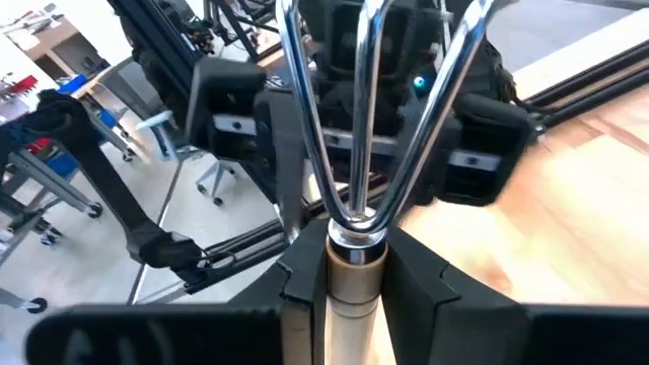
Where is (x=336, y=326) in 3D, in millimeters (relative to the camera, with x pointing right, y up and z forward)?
(4, -46, 102)

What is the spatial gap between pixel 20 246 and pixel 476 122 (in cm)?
522.1

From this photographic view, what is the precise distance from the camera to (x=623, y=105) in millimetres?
501

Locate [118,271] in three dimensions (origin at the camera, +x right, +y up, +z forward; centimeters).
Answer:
(-158.2, -70.0, 252.2)

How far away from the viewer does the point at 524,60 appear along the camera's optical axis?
2163mm

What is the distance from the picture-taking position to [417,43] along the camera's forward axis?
0.17 m

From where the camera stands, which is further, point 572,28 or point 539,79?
point 572,28

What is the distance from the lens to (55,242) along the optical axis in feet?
11.44

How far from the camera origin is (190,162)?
3402 millimetres

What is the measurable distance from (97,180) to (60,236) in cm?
390.1

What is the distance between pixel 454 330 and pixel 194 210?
2828mm

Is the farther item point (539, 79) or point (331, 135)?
point (539, 79)

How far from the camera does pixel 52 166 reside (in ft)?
11.26

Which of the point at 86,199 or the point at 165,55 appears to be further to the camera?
the point at 86,199

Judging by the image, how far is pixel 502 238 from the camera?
1.447 ft

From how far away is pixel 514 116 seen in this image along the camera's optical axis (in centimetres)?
16.9

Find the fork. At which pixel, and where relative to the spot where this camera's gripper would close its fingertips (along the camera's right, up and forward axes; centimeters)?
(357, 266), offset (-0.2, -0.4, -2.3)

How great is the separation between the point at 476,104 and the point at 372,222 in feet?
0.41
